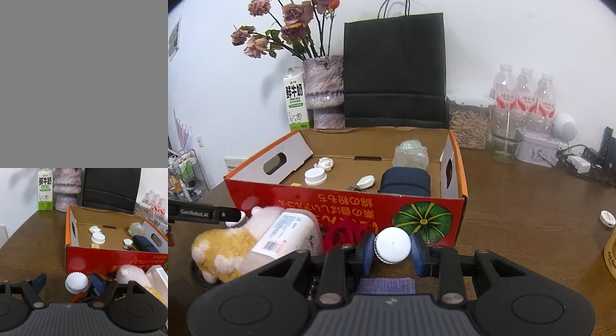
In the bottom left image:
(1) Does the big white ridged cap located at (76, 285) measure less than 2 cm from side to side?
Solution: no
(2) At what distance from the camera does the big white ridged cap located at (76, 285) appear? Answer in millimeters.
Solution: 161
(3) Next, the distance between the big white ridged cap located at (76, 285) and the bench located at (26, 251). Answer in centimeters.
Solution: 15.6
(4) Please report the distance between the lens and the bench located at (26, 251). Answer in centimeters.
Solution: 24.4
